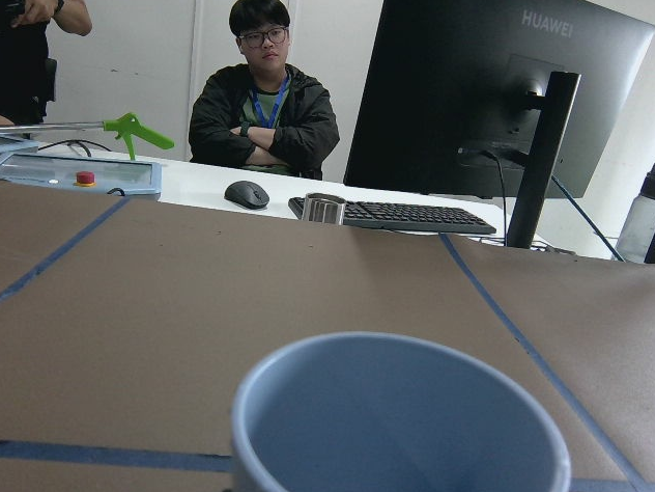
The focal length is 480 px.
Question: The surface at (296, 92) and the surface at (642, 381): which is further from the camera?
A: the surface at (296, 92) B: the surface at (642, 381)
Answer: A

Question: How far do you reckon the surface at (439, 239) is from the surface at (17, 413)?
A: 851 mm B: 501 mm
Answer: B

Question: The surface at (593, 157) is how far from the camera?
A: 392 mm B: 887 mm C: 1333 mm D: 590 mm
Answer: B

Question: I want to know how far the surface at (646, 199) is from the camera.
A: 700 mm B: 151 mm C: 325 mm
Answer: A

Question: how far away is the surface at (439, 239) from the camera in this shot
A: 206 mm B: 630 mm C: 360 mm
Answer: B

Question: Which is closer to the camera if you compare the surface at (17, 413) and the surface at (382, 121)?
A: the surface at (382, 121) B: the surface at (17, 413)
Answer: B

